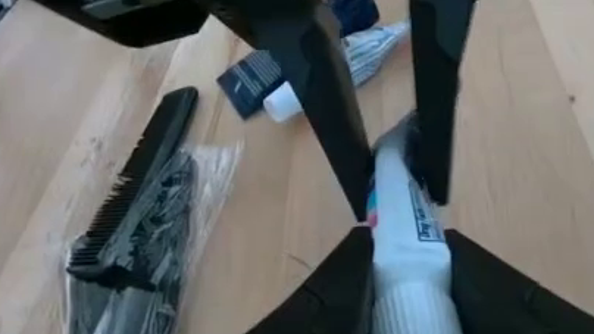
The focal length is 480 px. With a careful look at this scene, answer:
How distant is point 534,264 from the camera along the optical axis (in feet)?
0.570

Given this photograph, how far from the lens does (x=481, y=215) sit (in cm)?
19.3

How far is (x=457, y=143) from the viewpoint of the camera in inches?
8.66

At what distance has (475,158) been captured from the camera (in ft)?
0.697

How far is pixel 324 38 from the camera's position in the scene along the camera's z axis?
123mm

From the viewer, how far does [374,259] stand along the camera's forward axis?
0.087 metres

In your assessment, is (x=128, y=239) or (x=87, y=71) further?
(x=87, y=71)

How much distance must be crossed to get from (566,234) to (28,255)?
0.807 ft

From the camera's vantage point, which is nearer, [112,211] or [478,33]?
[112,211]

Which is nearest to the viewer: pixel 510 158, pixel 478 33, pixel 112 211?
pixel 510 158

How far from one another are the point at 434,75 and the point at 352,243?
46 mm

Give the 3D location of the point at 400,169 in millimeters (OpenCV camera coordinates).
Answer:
(26, 1, 119)

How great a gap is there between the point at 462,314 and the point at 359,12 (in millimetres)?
222

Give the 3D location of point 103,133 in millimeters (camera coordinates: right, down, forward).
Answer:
(-112, -20, 295)

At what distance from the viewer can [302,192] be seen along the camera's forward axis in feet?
0.744

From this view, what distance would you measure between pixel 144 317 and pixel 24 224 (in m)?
0.106

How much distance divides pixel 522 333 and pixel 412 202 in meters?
0.048

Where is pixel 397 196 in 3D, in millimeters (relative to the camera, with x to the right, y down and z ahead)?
(23, 7, 107)

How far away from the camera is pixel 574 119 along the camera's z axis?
210mm

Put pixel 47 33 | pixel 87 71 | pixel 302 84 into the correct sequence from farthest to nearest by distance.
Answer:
pixel 47 33 → pixel 87 71 → pixel 302 84

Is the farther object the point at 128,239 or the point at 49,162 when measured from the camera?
the point at 49,162

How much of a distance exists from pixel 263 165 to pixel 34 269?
0.118 m

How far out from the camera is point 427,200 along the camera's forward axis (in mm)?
109
